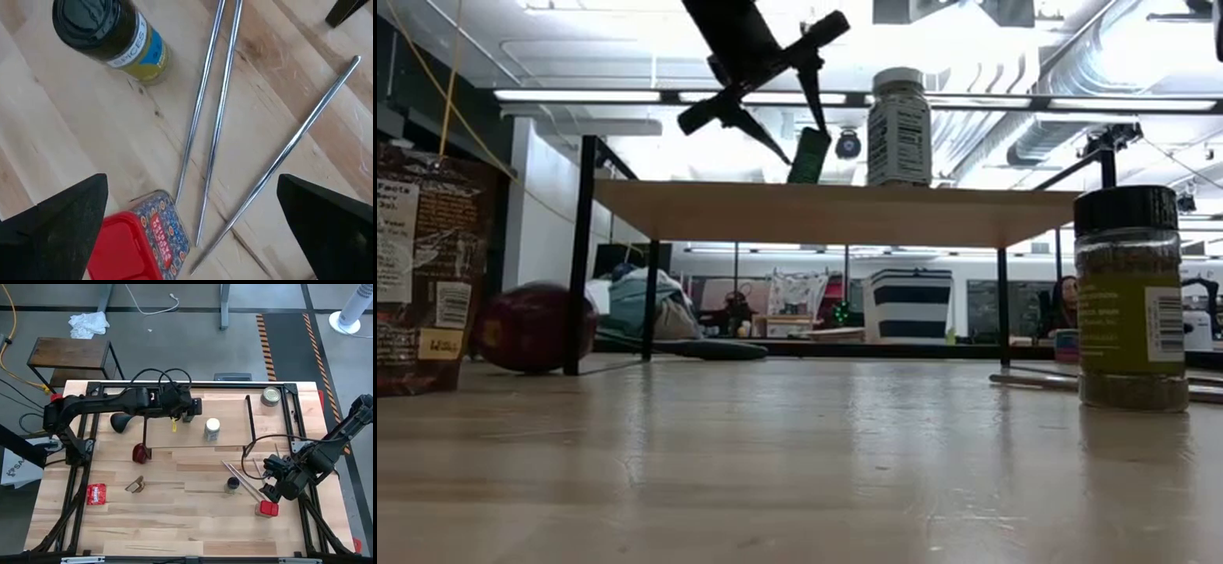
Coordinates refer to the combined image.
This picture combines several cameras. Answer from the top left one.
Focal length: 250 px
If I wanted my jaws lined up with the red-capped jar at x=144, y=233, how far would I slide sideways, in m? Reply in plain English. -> With respect to the gripper tips, the lateral displacement of the red-capped jar at x=144, y=233 is 0.027m left.
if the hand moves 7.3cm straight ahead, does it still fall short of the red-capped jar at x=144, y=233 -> No.
